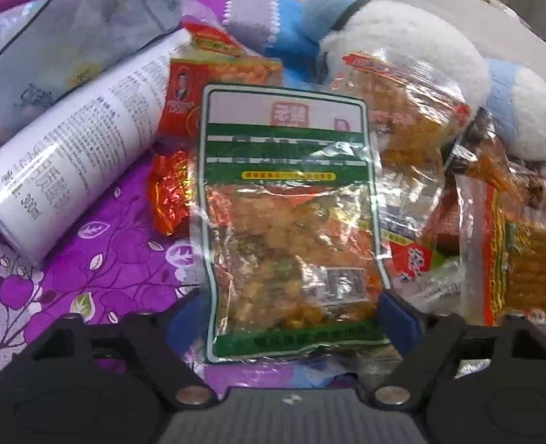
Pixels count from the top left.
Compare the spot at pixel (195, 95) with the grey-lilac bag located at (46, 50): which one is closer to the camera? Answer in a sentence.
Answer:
In this photo, of the spot at pixel (195, 95) and the grey-lilac bag located at (46, 50), the one closer to the camera is the grey-lilac bag located at (46, 50).
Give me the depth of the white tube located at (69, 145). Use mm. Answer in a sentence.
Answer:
From the lens, the white tube located at (69, 145) is about 137 millimeters away.
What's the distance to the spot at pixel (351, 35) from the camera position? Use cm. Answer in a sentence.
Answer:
In this image, the depth of the spot at pixel (351, 35) is roughly 22.0 centimeters.
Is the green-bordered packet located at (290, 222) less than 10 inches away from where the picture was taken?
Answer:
yes
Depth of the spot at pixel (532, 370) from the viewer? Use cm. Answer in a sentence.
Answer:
The spot at pixel (532, 370) has a depth from the camera of 5.4 centimeters.
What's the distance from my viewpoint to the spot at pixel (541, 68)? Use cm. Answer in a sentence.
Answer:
Relative to the camera, the spot at pixel (541, 68) sits at a depth of 43.0 centimeters.
